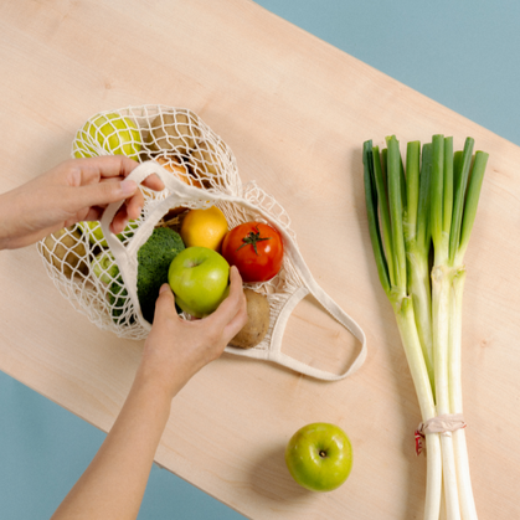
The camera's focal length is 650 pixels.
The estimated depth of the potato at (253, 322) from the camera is 72.5 cm.
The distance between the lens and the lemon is 74.1 cm.
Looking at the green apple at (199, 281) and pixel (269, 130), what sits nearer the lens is the green apple at (199, 281).
